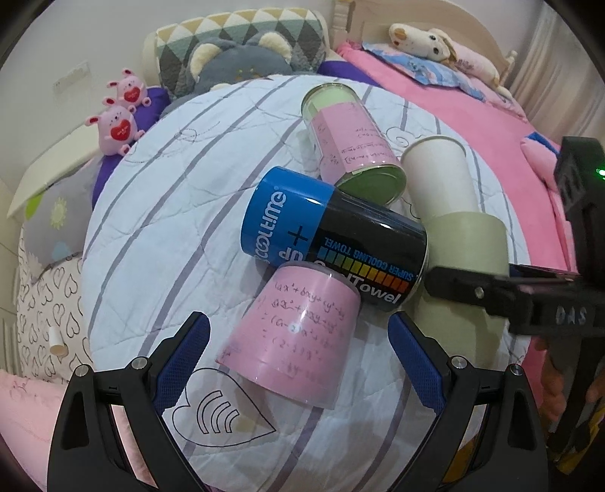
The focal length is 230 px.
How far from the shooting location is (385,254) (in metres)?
0.122

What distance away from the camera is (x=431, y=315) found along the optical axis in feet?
0.413

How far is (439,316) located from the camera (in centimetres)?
12.0

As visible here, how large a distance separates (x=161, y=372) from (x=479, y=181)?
37.4 cm

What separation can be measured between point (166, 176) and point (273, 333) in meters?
0.202

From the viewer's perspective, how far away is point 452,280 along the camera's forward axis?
0.361 feet

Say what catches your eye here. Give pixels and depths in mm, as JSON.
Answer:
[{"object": "pink cup", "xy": [295, 341], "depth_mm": 100}, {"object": "quilt", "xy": [170, 227], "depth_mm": 183}]

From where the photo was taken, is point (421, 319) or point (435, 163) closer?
point (421, 319)

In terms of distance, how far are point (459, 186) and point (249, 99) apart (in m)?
0.289

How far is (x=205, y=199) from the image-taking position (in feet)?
0.649

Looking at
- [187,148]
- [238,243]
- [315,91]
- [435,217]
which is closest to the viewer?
[435,217]

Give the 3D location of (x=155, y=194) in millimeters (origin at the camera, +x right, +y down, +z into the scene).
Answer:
(-142, -54, 198)

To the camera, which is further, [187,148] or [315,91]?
[187,148]

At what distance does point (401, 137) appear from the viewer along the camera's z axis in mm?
262

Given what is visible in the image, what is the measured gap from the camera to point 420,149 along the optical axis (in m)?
0.173

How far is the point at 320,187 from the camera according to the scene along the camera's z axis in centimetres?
13.4

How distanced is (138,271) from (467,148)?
457 mm

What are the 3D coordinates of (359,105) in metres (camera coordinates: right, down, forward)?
(0.057, -0.133, 0.182)
